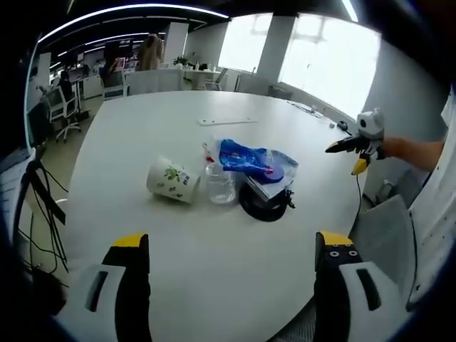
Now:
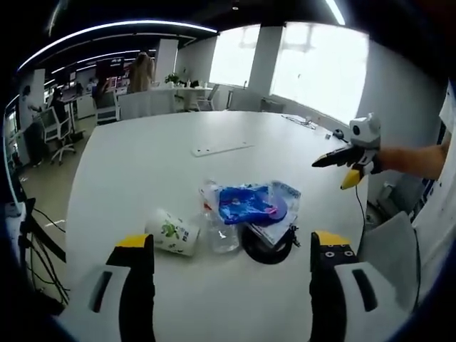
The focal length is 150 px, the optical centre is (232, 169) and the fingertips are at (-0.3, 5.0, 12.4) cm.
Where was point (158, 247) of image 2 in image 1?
[159, 193]
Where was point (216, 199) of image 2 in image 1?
[217, 148]
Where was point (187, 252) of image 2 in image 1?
[186, 198]
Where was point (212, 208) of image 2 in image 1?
[213, 158]
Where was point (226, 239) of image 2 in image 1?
[224, 187]
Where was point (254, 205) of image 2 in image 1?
[252, 163]
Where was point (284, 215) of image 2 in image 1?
[280, 178]
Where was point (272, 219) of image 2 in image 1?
[268, 179]
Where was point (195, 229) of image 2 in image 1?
[196, 175]
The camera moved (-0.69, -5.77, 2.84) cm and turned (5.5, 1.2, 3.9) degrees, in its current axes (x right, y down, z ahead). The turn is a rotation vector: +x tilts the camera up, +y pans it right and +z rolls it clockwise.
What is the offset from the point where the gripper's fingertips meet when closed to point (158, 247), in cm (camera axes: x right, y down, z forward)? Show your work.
Same point in image 1: (159, 193)
Lens distortion: too large to triangulate
Depth by eye ≈ 20.3 cm
Right of the camera ≈ -12.2 cm
Down from the camera ≈ 13.0 cm
Offset = (right, down, depth) - fingertips = (-12.2, 13.0, 20.3) - (-0.3, 5.0, 12.4) = (-11.9, 8.0, 7.9) cm
Would closing now pinch that exact spot? no
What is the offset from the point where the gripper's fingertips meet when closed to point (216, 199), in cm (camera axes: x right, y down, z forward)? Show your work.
Same point in image 1: (217, 148)
Lens distortion: small
Corrected for the turn = (217, 148) rotated by (-5.5, -1.2, -3.9) degrees = (213, 164)
Shift in y = 164 - 199 = -35 px
Pixels from centre = 164 - 169 = -5 px
Depth = (focal length · move down - pixels from centre · move ahead) / shift = (150 · (-5.77) - (-5) · 2.84) / (-35) = (-865.5 - (-14.2)) / (-35) = -851.3 / (-35) = 24.3 cm
Right of the camera = (x - centre x) · depth / focal length = (216 - 232) · 24.3 / 150 = -2.6 cm
Down from the camera = (y - centre y) · depth / focal length = (199 - 169) · 24.3 / 150 = 4.9 cm
Offset = (right, down, depth) - fingertips = (-2.6, 4.9, 24.3) - (-0.3, 5.0, 12.4) = (-2.3, -0.1, 11.9) cm
Would closing now pinch that exact spot? no
